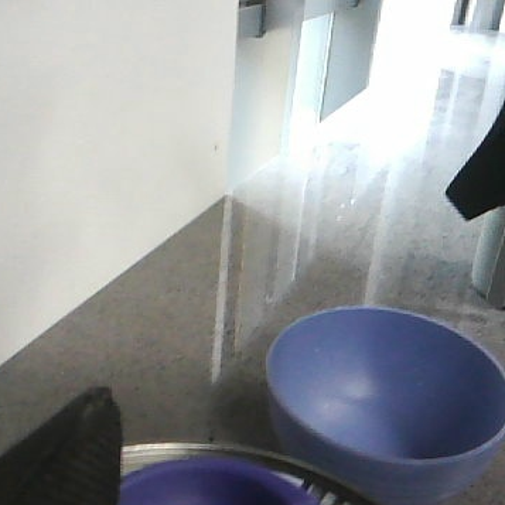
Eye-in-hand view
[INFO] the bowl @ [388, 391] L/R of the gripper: Right.
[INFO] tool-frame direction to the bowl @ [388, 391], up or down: Down.
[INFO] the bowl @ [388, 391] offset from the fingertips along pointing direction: 30.5 centimeters.
